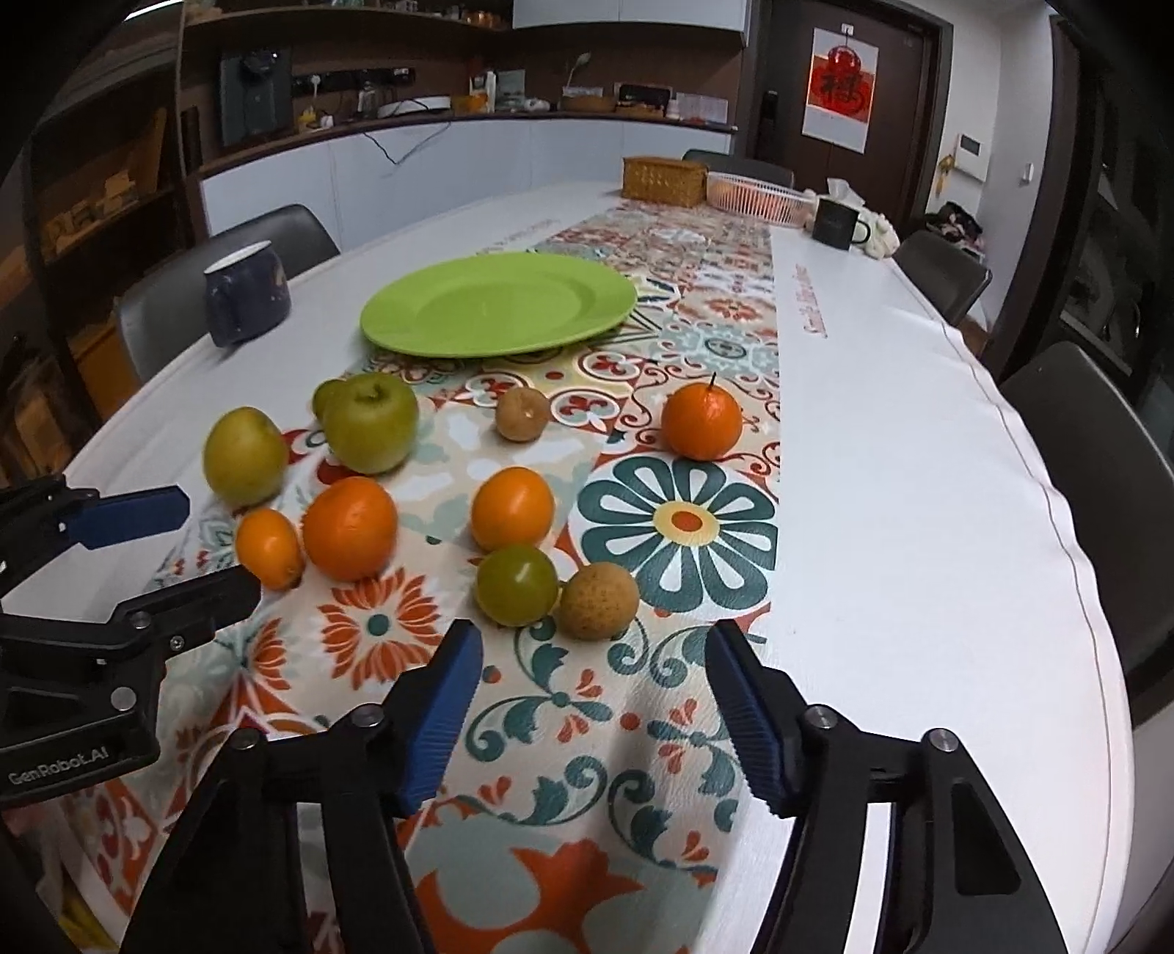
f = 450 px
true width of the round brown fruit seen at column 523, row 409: 2.7 cm
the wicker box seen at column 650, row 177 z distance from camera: 74.9 cm
